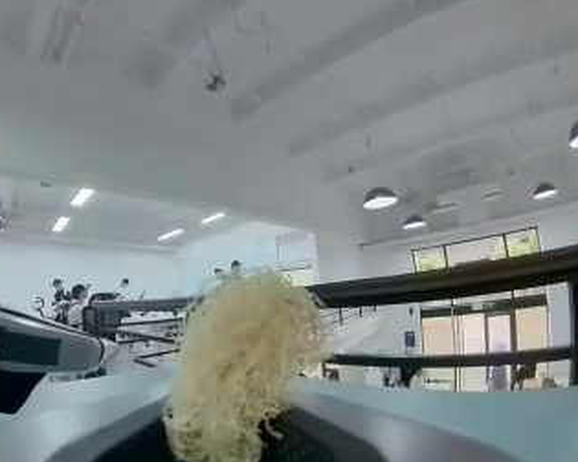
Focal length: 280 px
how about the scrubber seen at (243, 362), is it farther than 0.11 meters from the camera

No

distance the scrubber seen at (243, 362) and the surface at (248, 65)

3.7 meters

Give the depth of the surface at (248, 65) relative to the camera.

3.1 meters

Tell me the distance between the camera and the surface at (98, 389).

0.6 meters

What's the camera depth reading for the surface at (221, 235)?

6.2 meters

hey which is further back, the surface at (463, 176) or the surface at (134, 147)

The surface at (463, 176)

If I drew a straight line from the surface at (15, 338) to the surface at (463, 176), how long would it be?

7.1 meters

